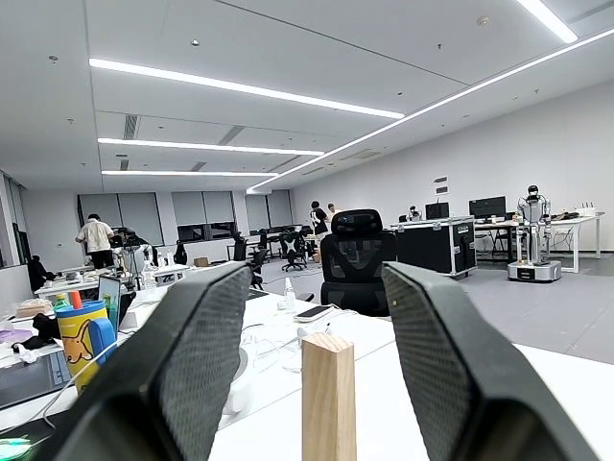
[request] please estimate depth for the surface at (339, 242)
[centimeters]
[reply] 186.2
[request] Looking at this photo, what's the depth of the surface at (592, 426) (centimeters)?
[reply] 38.0
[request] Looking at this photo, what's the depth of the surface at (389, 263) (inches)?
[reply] 3.8
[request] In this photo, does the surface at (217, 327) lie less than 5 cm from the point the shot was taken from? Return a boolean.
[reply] false
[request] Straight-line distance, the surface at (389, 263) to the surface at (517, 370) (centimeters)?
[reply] 4.8
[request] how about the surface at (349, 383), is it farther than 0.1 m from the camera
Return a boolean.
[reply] true
